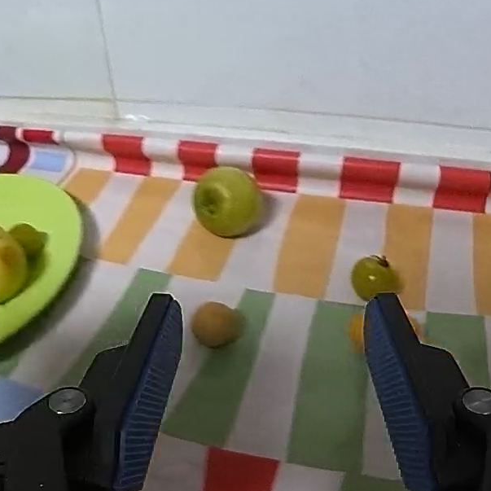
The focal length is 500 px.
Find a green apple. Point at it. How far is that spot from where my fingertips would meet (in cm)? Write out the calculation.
Where the fingertips would meet: pixel (276, 309), depth ~ 12.9 cm
Green apple: pixel (226, 196), depth ~ 34.2 cm
Forward = object depth - fingertip depth = 34.2 - 12.9 = 21.3 cm
Right of the fingertips ~ -3.2 cm
Down from the fingertips ~ -1.9 cm
Total distance = sqrt(forward**2 + right**2 + down**2) = sqrt(21.3**2 + (-3.2)**2 + (-1.9)**2) = 21.6 cm
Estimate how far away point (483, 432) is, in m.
0.066
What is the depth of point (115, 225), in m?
0.378
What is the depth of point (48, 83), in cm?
43.9
